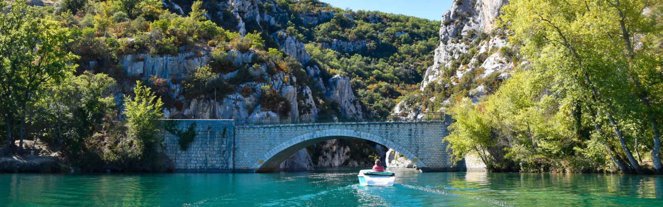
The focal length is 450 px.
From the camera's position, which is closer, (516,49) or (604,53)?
(604,53)

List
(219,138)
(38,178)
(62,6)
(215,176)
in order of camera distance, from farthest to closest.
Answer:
(62,6) → (219,138) → (215,176) → (38,178)

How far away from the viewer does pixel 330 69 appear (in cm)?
7588

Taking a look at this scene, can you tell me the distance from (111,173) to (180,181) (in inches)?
390

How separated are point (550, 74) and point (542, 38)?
1.64 meters

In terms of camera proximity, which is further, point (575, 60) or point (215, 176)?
point (215, 176)

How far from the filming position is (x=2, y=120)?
99.7 ft

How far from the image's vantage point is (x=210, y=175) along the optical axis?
98.8 ft

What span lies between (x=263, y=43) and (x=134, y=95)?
18664mm

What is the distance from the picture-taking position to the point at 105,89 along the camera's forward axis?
119ft

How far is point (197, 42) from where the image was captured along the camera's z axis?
157ft

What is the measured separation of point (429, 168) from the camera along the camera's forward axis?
31.2 meters

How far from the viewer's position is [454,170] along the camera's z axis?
3097 centimetres

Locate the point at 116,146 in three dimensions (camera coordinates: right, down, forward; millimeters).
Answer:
(-15623, 3099, 32969)

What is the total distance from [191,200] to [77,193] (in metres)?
4.78

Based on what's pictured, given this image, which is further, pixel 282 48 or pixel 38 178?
pixel 282 48

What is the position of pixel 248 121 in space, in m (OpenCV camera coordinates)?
(-6.51, 1.42, 35.44)

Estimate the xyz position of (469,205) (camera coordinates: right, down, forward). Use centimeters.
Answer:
(380, 282, 1251)

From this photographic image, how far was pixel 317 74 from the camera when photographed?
6900cm

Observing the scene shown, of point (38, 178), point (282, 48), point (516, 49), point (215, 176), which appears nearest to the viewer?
point (38, 178)

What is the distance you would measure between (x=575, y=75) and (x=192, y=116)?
103 feet

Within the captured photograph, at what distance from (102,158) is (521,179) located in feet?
89.3

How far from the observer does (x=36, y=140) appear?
31.9 meters
